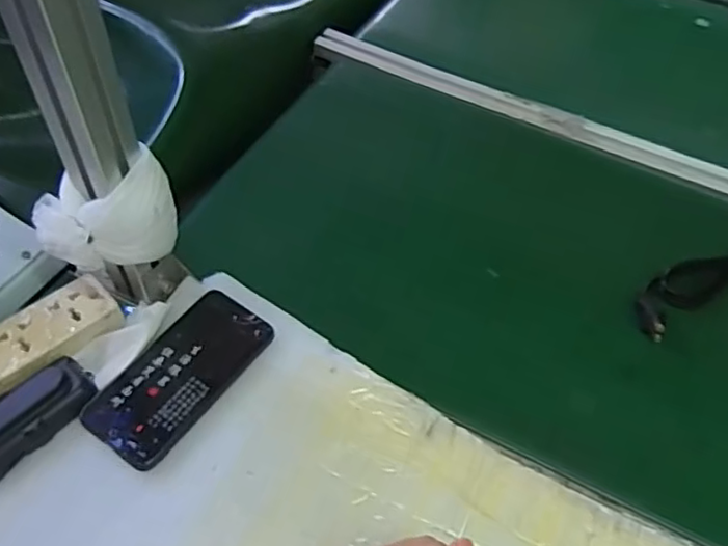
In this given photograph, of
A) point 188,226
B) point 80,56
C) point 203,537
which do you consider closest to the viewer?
point 80,56

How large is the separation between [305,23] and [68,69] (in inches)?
23.43

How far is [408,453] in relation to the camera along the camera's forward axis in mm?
516

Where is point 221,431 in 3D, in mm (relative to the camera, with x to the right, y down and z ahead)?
(-112, 124, 514)

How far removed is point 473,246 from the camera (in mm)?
816

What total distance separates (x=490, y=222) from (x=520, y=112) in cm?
13.8

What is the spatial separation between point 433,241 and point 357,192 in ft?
0.370

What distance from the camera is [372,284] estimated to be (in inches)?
31.67

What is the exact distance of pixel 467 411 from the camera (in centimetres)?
59.1

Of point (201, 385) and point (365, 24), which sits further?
point (365, 24)

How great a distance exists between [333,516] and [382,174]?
0.433m

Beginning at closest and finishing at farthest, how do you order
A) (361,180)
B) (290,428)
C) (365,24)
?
(290,428) < (361,180) < (365,24)

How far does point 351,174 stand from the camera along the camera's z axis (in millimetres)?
784

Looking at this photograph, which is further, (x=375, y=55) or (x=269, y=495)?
(x=375, y=55)

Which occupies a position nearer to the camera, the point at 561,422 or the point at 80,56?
the point at 80,56

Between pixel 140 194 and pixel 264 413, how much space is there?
0.640ft

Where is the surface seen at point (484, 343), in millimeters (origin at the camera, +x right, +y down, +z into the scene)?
(112, 65, 610)

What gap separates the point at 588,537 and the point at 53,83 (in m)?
0.482

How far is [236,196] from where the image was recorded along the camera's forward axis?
72.0cm

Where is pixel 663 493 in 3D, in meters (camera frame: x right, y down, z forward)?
(0.239, 0.177, 0.526)

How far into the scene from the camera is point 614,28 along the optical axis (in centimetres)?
97.3

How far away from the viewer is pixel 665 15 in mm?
998

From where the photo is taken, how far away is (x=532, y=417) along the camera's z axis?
577 mm
